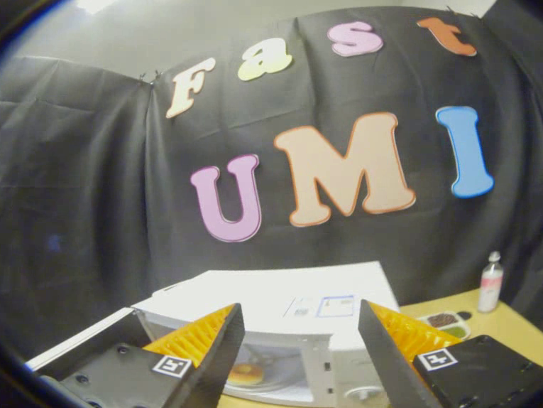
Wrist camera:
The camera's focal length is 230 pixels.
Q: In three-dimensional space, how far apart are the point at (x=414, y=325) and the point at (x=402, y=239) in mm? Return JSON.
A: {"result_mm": 518}
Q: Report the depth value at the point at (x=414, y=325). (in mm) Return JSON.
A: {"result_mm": 89}
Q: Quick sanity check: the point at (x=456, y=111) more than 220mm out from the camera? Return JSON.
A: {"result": true}
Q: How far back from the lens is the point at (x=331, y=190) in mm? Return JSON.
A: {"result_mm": 596}
